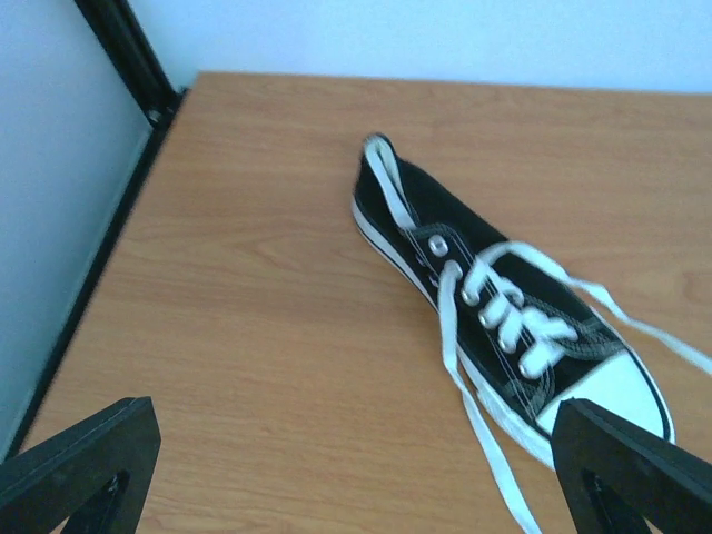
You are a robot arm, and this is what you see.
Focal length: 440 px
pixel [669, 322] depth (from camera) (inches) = 11.3
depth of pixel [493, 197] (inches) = 13.5
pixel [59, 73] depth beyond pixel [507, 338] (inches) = 4.0
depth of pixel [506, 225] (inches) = 13.0
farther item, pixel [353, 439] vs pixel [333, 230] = pixel [333, 230]
